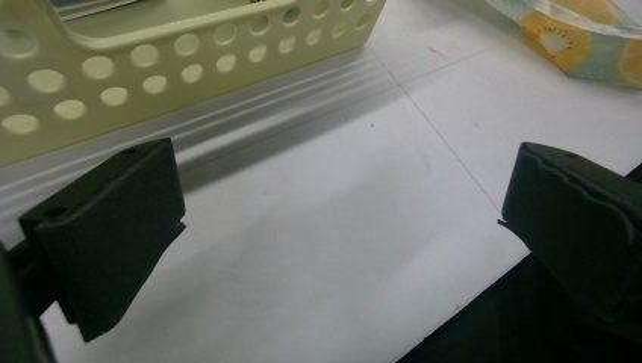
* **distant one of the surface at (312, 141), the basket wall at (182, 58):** surface at (312, 141)
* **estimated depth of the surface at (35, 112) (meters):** 0.110
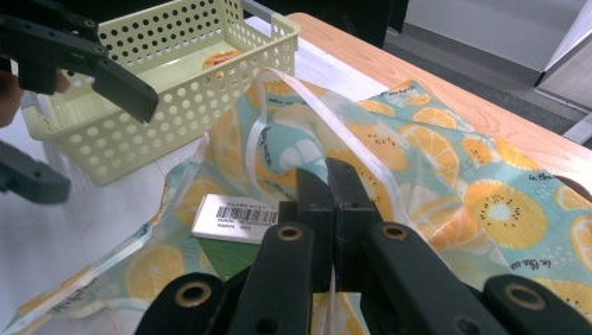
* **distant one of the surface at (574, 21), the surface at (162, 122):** surface at (574, 21)
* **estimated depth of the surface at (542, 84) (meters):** 1.350
